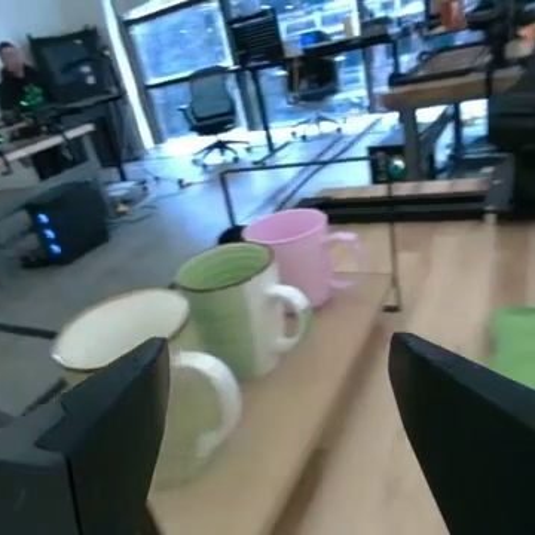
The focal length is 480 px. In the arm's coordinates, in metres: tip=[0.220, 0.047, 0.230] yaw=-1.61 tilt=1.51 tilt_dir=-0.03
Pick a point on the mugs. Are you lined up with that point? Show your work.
Mugs: at (228, 303)
Spot straight below the gripper: below the image
Offset right in the image: about -0.036 m
Offset up in the image: about 0.247 m
Image right, in the arm's axes = (cos(yaw), sin(yaw)) = (cos(-1.61), sin(-1.61)) = (-0.039, -0.999)
Image up, in the arm's axes = (-sin(yaw), cos(yaw)) = (0.999, -0.039)
Move = offset right * image right + offset up * image up = -0.036 * (-0.039, -0.999) + 0.247 * (0.999, -0.039) = (0.248, 0.026) m
Goal = tip + move = (0.220, 0.047) + (0.248, 0.026) = (0.468, 0.073) m
Length of the move = sqrt(0.248^2 + 0.026^2) = 0.249 m
Lined up (within 0.02 m)? 0.249 >= 0.02, so no
